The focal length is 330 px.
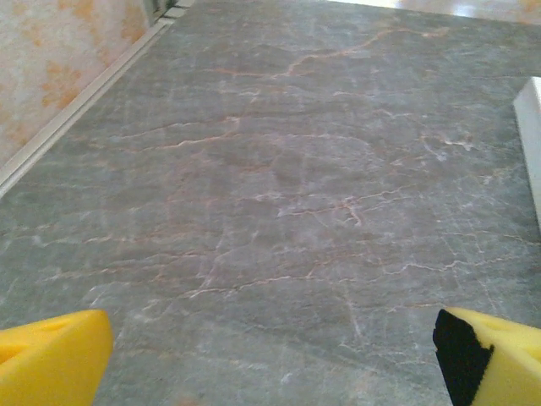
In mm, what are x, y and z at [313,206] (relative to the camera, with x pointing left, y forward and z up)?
(-30, 212, -2)

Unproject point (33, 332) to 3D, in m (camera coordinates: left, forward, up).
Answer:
(0.055, 0.077, -0.030)

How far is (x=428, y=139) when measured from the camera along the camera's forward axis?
0.25m

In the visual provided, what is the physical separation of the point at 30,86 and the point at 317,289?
32.2 centimetres

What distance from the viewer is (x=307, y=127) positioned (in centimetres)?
25.8

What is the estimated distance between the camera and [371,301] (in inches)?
6.88

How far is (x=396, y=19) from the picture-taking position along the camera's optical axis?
1.188ft

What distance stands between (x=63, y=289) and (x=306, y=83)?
0.788 ft

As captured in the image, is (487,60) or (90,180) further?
(487,60)

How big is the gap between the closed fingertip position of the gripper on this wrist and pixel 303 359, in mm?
78

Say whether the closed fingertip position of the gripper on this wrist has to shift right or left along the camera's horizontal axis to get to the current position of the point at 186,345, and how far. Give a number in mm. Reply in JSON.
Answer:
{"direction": "left", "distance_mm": 41}

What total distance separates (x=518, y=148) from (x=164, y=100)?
10.97 inches

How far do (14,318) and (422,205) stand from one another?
24.2 cm

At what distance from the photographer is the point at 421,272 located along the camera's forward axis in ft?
0.60

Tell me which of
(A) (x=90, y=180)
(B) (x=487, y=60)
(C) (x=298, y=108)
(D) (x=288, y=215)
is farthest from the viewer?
(B) (x=487, y=60)

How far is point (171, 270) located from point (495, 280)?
0.18 metres

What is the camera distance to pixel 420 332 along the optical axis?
0.17 metres

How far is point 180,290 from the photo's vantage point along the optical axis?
0.18 metres

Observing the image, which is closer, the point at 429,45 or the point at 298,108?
the point at 298,108

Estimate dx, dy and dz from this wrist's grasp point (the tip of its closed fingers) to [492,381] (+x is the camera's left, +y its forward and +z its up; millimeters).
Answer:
(-47, -24, -3)

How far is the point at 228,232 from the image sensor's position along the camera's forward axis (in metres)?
0.20

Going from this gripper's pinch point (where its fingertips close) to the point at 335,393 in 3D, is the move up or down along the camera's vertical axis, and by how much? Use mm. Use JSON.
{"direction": "down", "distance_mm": 51}

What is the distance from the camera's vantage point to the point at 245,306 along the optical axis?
0.573ft

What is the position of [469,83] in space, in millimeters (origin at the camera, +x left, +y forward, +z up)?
(-179, 290, 106)

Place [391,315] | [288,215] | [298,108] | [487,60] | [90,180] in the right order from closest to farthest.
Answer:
[391,315] → [288,215] → [90,180] → [298,108] → [487,60]

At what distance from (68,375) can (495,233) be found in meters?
0.22
